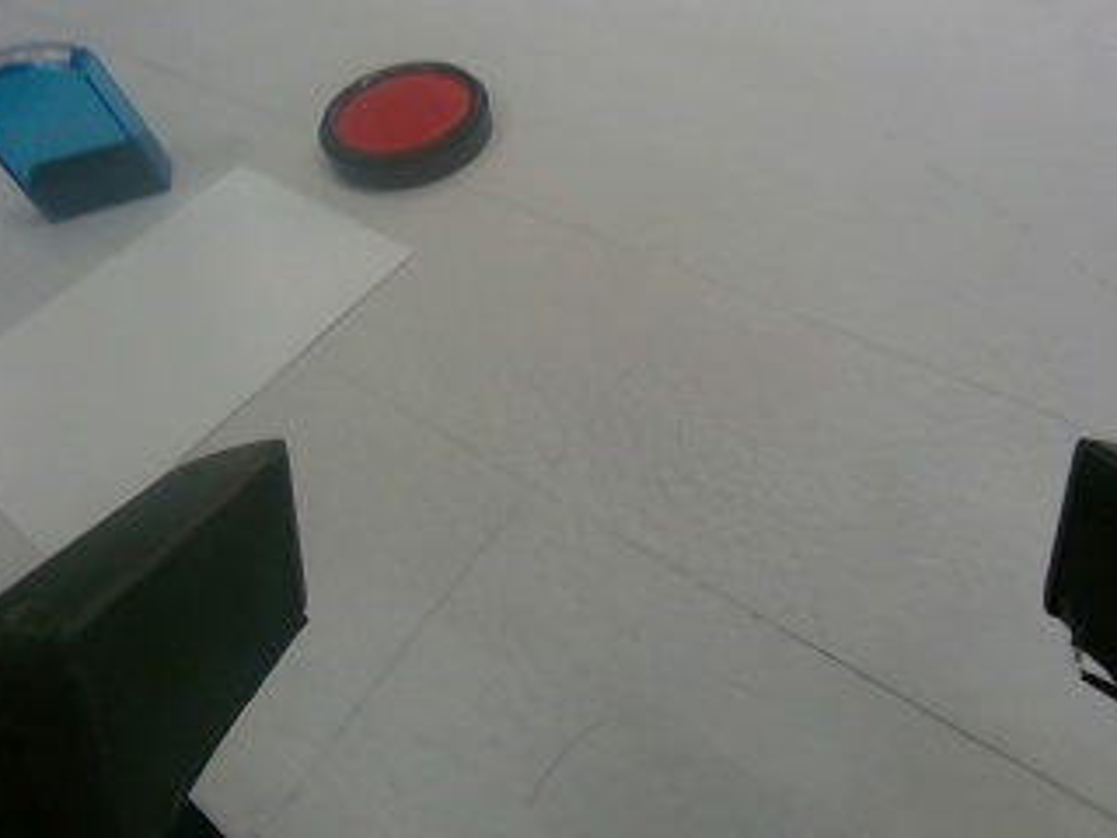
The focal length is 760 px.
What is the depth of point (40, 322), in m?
0.272
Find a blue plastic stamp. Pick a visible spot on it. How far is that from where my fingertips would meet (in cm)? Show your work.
Where the fingertips would meet: at (661, 476), depth ≈ 11.2 cm
Blue plastic stamp: at (47, 109), depth ≈ 27.4 cm
Ahead = object depth − fingertip depth = 27.4 − 11.2 = 16.2 cm
Right of the fingertips ≈ -21.1 cm
Down from the fingertips ≈ -12.1 cm
Total distance = √(ahead² + right² + down²) = √(16.2² + (-21.1)² + (-12.1)²) = 29.2 cm
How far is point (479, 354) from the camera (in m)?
0.241
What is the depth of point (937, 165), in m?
0.268
